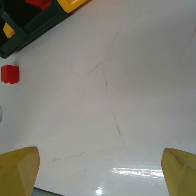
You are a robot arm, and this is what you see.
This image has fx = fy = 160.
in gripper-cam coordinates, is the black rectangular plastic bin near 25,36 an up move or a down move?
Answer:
up
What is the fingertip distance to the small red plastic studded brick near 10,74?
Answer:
38.7 centimetres
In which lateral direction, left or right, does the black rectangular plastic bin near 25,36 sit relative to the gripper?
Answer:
left
